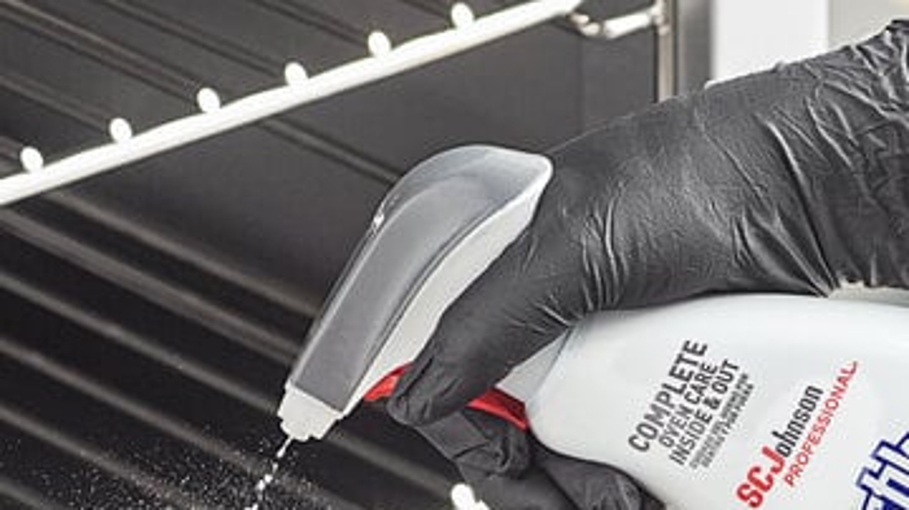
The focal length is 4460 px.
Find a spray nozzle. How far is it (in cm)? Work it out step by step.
Pixel: (410, 278)
Edges: (289, 435), (511, 150)
Span in the image = sqrt((511 - 289)^2 + (435 - 150)^2) = 361 px
True span: about 9.7 cm
Depth = focal length * true span / span in the image = 4460 * 9.7 / 361 = 119.8 cm
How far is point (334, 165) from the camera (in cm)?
140.8
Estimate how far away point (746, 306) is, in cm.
119.9
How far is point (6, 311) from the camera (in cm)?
139.2
